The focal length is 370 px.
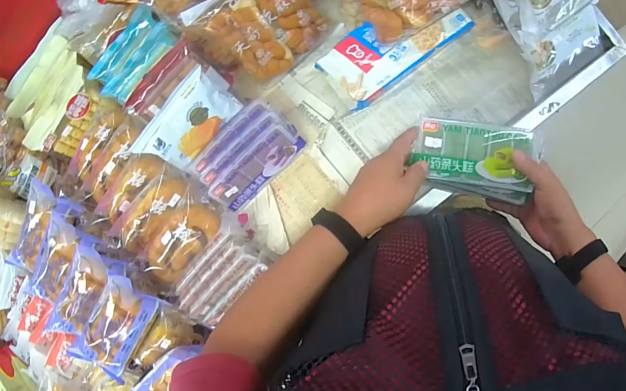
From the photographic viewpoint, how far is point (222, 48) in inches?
21.54

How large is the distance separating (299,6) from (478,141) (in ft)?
1.050

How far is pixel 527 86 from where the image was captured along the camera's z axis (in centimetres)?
52.0

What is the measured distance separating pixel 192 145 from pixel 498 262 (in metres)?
0.449

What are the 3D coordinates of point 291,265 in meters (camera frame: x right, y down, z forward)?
(-0.023, 0.074, 0.385)

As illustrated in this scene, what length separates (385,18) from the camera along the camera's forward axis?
1.533ft

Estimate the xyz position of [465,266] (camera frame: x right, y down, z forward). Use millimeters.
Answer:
(111, 50, 248)

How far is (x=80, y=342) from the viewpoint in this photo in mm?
491

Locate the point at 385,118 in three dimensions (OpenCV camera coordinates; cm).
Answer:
(11.0, -12.2, 56.3)

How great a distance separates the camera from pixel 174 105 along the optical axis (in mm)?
491

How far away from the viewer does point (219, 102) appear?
52.0 cm

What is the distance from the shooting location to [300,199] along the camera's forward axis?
0.587 m

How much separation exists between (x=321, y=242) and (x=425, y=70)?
1.129ft

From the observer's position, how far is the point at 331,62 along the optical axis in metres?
0.526

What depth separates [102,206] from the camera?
0.555 metres

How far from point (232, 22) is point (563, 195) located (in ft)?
1.597
